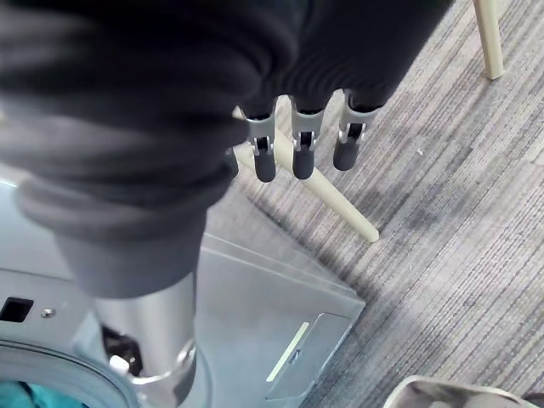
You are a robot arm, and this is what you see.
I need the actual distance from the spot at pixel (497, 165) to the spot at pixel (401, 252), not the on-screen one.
They're about 19.2 centimetres apart.
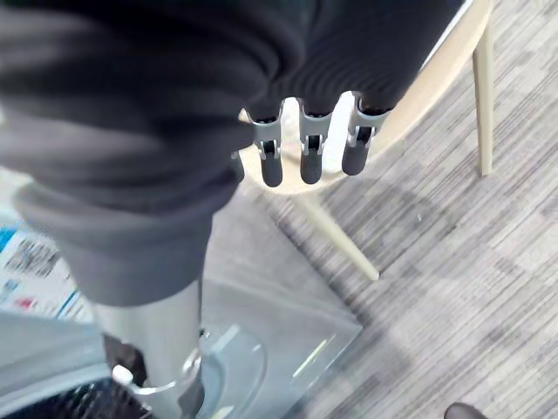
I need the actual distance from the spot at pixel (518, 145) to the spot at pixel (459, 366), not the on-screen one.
They're about 49.5 centimetres apart.
